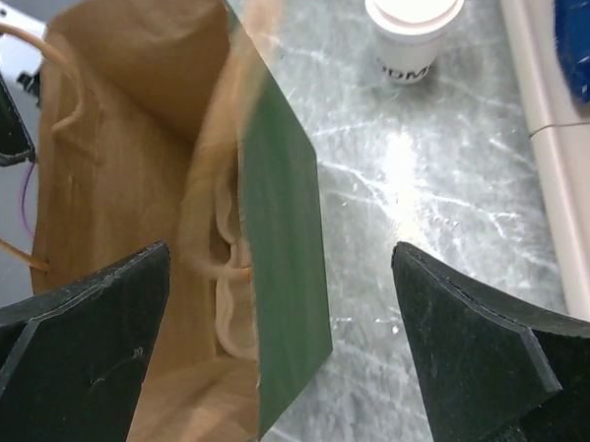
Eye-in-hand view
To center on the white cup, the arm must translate right.
